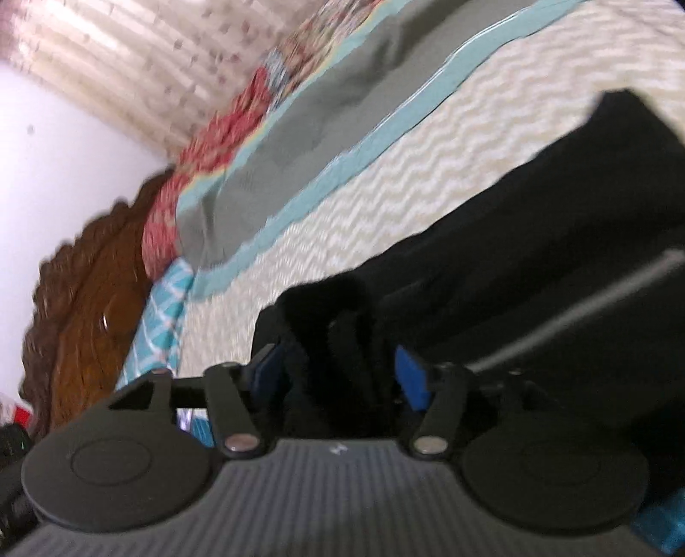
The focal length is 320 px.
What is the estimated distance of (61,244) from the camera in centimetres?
92.9

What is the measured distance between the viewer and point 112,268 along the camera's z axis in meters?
1.020

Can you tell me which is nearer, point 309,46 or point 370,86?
point 370,86

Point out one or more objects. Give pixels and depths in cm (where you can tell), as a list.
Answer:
- carved wooden headboard (86, 321): 89.0 cm
- pants (535, 223)

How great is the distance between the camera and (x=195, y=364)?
2.057ft

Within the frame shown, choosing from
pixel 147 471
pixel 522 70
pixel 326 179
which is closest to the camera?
pixel 147 471

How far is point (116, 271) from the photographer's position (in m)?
1.027

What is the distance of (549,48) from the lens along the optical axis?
7.36 inches

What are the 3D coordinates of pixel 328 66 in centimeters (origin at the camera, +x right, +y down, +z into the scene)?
(-1.5, -40.3, 52.5)

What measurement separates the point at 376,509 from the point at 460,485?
0.016 meters

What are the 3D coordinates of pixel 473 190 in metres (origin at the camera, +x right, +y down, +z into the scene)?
(0.102, -0.063, 0.216)

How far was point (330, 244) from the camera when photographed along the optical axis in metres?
0.378

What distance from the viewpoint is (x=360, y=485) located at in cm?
4.5

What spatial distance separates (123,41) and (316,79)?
1238 millimetres

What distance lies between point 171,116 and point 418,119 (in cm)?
148.1

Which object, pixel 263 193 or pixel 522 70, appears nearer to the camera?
pixel 522 70

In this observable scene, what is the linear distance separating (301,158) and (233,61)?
0.909 meters

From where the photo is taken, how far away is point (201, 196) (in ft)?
2.852
